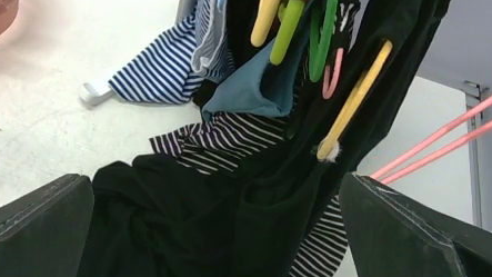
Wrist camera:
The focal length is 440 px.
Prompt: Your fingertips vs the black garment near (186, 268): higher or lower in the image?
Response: Higher.

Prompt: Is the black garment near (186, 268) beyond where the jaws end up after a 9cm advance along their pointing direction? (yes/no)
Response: Yes.

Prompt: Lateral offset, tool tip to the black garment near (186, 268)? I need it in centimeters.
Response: Left: 3.2cm.

